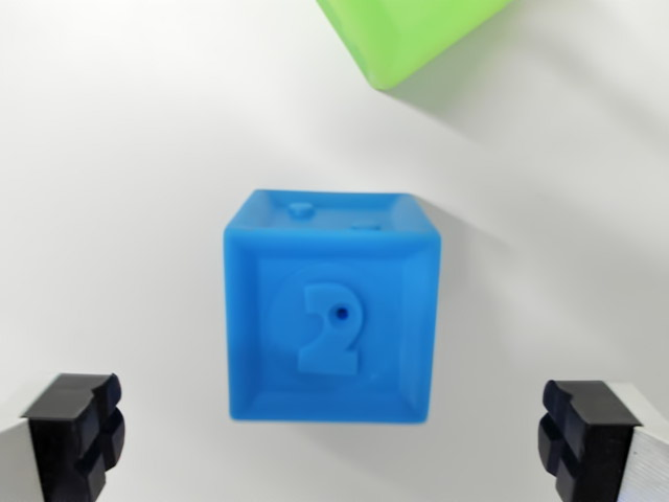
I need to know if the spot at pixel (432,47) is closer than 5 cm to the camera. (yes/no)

No

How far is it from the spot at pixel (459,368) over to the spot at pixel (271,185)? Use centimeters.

9.7

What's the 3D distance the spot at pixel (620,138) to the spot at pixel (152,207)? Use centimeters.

15.7

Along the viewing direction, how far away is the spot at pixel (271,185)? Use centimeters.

17.9

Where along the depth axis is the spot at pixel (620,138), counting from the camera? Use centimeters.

17.5

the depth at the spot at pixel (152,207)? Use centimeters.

18.0

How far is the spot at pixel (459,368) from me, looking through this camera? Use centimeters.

19.8

